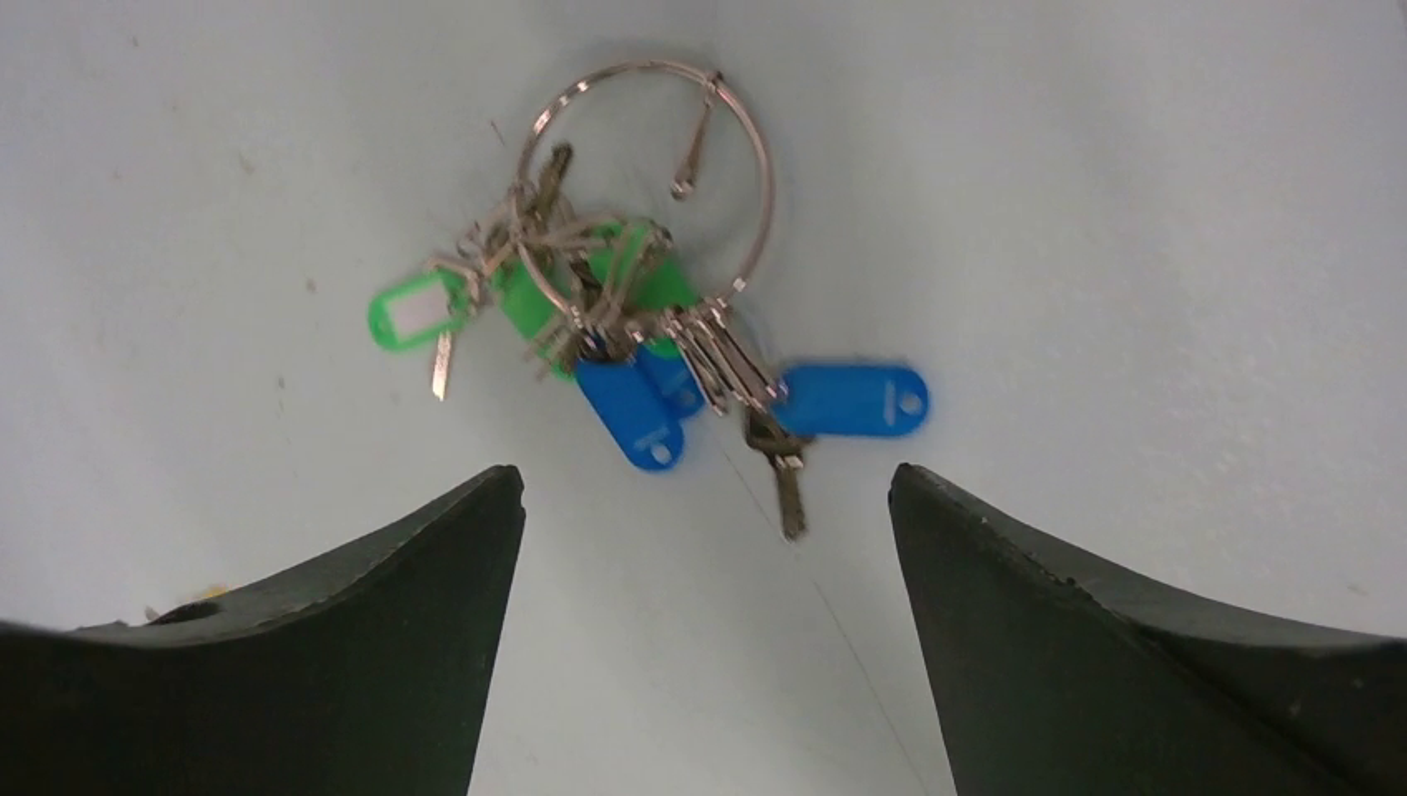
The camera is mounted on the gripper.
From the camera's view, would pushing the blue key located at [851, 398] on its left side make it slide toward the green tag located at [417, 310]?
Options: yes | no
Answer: no
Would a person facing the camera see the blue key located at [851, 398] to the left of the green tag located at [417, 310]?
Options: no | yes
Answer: yes
